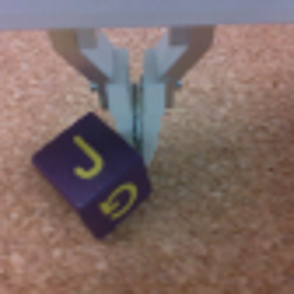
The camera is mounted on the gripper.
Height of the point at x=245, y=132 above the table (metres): 0.00
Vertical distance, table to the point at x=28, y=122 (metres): 0.00
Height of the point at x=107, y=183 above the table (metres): 0.04
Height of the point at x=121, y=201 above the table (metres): 0.02
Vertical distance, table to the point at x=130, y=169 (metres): 0.04
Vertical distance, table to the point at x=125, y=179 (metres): 0.03
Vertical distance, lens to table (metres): 0.16
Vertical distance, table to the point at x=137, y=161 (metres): 0.04
